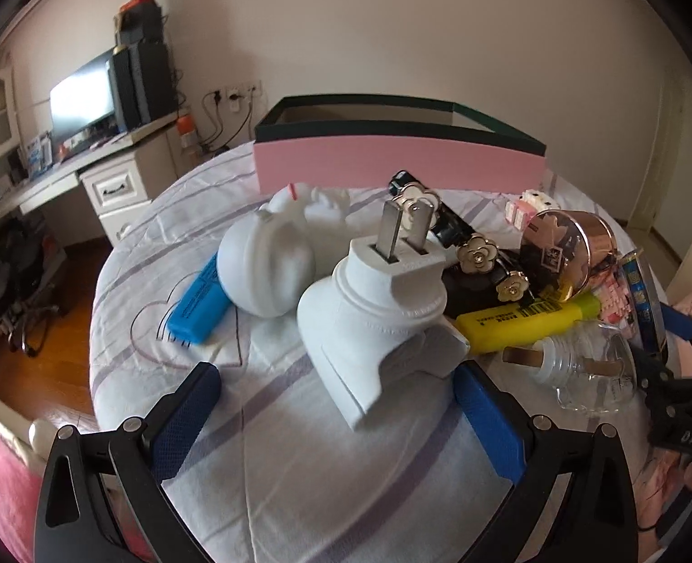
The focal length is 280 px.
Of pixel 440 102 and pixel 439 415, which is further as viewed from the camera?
pixel 440 102

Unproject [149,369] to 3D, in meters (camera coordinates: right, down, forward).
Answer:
(-0.084, 0.038, 0.094)

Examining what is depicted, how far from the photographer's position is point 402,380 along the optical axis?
3.89 inches

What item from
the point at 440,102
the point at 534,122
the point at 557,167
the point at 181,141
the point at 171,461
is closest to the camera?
the point at 171,461

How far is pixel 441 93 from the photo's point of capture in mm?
1105

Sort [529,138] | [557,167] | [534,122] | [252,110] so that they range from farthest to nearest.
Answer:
1. [557,167]
2. [534,122]
3. [252,110]
4. [529,138]

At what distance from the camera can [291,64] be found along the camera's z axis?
962 mm

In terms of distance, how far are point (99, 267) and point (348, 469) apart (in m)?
1.924

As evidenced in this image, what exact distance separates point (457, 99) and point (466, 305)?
4.841ft

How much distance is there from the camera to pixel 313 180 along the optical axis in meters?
0.223

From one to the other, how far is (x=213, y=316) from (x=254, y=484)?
2.89 inches

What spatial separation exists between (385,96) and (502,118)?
1.324m

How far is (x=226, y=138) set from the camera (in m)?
1.155

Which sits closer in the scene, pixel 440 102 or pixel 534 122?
pixel 440 102

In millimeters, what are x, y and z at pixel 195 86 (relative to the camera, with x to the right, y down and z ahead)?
(-701, -928, 940)

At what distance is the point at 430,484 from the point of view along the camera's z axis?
67 mm

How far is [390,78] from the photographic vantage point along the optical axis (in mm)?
1051

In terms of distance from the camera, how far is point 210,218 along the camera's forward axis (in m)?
0.181

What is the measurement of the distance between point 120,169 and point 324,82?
3.073ft

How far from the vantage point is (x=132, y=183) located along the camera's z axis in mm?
725

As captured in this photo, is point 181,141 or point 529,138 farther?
point 181,141

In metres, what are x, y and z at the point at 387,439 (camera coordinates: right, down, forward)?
(0.014, 0.051, 0.080)

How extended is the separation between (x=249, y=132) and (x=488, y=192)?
1.278 meters
